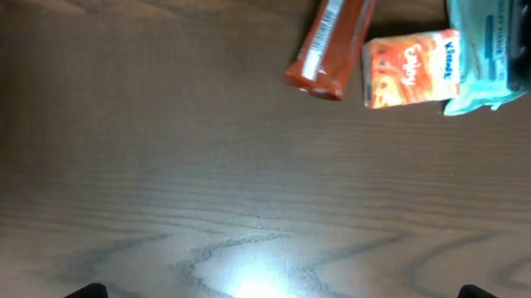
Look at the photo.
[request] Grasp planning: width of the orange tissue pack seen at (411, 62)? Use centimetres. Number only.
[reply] 5.1
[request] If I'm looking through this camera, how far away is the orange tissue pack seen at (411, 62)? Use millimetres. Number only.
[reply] 278
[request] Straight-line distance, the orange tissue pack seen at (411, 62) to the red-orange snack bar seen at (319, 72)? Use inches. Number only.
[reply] 2.8
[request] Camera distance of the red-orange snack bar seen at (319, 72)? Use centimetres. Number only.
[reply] 28.4
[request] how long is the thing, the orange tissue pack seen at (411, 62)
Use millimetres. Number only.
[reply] 75
